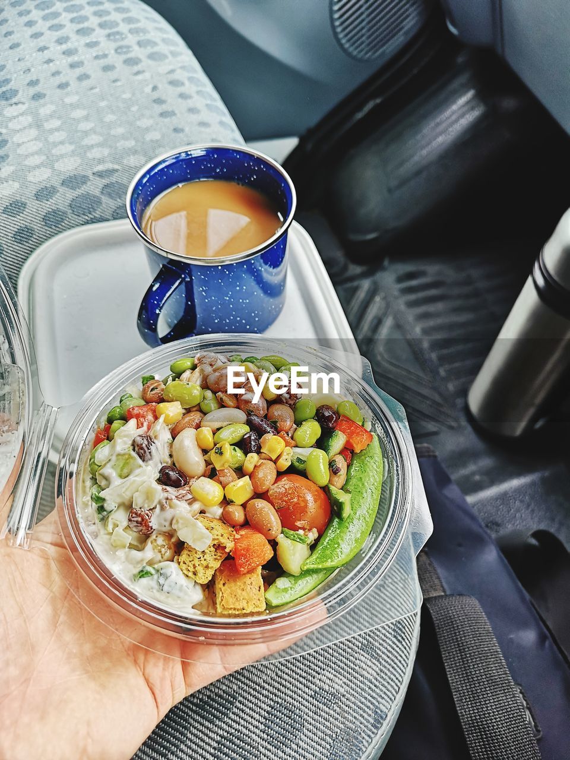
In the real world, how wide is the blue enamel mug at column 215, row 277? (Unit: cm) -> 8.6
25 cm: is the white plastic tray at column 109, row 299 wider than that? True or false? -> false
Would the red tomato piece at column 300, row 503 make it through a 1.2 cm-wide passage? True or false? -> false
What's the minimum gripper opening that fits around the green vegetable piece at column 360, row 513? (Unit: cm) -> 1.7
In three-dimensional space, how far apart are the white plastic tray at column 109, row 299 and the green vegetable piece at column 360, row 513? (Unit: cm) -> 18.5
